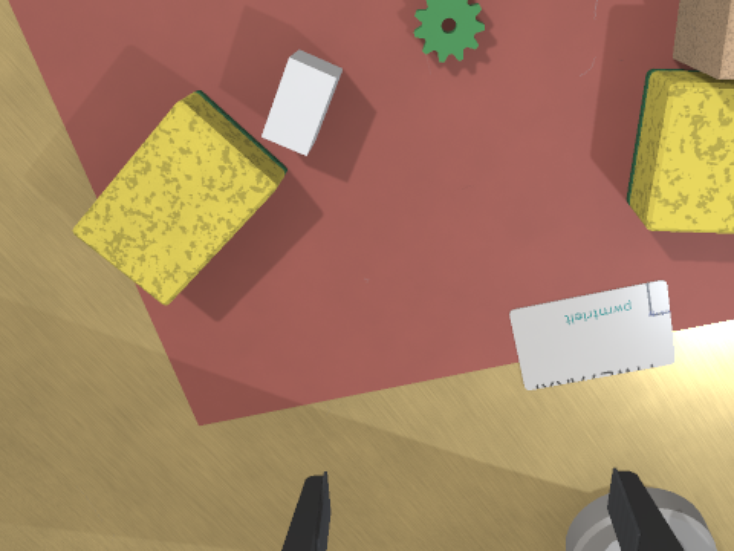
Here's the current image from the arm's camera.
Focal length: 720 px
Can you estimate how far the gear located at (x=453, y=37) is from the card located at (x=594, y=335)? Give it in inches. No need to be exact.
around 7 inches
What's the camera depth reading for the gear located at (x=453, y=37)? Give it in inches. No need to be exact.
around 13 inches
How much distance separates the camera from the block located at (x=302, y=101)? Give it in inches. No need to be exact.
around 13 inches
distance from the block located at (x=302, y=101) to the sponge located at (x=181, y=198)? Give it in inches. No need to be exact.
around 3 inches
